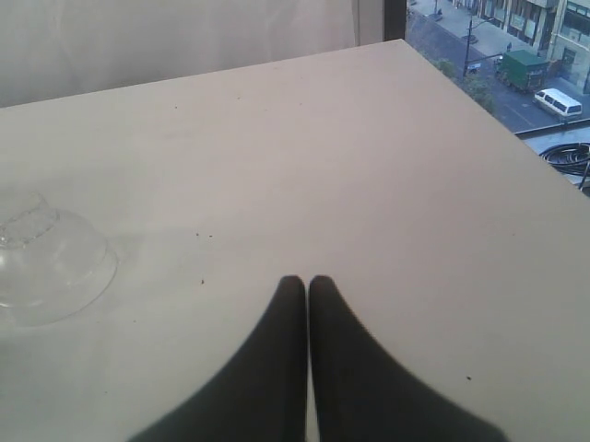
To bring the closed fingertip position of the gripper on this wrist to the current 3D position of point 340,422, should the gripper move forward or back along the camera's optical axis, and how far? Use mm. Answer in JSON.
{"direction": "back", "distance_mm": 61}

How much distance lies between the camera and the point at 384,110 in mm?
537

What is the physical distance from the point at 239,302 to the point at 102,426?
0.369ft

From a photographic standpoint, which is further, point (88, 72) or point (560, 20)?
point (560, 20)

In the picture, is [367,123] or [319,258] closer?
[319,258]

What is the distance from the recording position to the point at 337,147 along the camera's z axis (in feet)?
1.588

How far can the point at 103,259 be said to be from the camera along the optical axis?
370mm

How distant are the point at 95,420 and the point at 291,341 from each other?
0.811 feet

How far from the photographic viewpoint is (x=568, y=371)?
26.8 cm

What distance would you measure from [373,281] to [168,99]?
0.419 metres

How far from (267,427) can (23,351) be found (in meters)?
0.330

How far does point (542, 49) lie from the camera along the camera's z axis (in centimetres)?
179.0

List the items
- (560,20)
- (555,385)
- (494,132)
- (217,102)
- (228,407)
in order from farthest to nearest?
(560,20), (217,102), (494,132), (555,385), (228,407)

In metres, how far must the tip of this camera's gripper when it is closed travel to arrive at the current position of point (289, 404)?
0.056

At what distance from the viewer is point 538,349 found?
0.281 m

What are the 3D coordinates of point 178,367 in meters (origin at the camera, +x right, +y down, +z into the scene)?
(-0.075, 0.108, 0.296)

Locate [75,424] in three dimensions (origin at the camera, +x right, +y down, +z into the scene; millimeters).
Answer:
(-131, 133, 274)

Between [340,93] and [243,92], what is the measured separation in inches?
5.21

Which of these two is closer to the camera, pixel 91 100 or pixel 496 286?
pixel 496 286

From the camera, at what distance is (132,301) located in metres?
0.344

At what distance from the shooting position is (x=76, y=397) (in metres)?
0.288

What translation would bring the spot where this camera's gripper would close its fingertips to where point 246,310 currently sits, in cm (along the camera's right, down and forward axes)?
(-3.5, 4.5, 20.6)

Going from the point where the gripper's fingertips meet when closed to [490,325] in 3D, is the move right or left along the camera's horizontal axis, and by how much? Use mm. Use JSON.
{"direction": "right", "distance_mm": 126}

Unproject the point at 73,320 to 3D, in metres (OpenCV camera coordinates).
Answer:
(-0.161, 0.087, 0.336)

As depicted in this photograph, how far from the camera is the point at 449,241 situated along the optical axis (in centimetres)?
35.9

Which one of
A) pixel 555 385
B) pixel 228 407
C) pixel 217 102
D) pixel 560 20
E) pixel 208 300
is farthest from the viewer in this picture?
pixel 560 20

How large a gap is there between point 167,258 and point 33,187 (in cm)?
20.9
